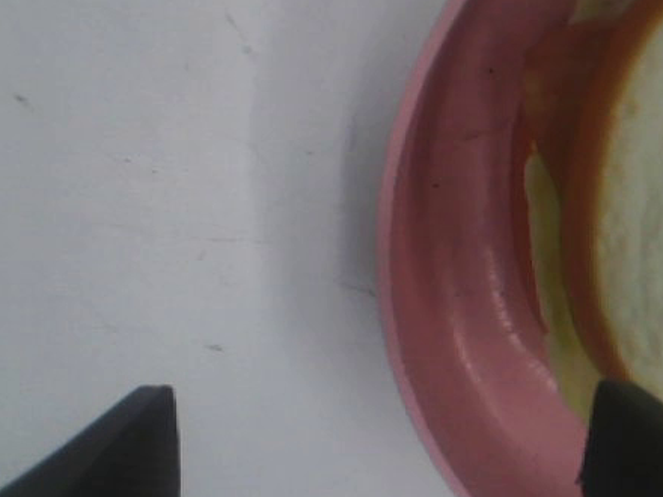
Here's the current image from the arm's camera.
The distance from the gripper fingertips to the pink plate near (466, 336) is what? ~3 inches.
